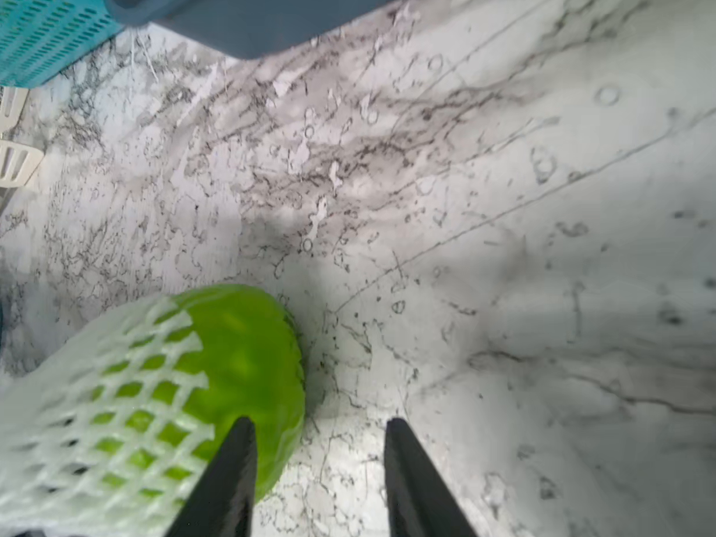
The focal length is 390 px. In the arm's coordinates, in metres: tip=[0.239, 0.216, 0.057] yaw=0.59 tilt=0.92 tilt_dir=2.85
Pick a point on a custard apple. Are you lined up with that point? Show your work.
Custard apple: at (241, 356)
Going straight down, the gripper lands at: (421, 406)
Gap right in the image ≈ -0.041 m
Gap up in the image ≈ 0.016 m
Image right, in the arm's axes = (cos(yaw), sin(yaw)) = (cos(0.59), sin(0.59)) = (0.831, 0.556)
Image up, in the arm's axes = (-sin(yaw), cos(yaw)) = (-0.556, 0.831)
Move = gap right × image right + gap up × image up = -0.041 × (0.831, 0.556) + 0.016 × (-0.556, 0.831) = (-0.043, -0.010) m
New position = tip + move = (0.239, 0.216) + (-0.043, -0.010) = (0.196, 0.206) m
Distance to move = √((-0.043)² + (-0.010)²) = 0.044 m
Lined up (within 0.02 m)? 0.044 ≥ 0.02, so no
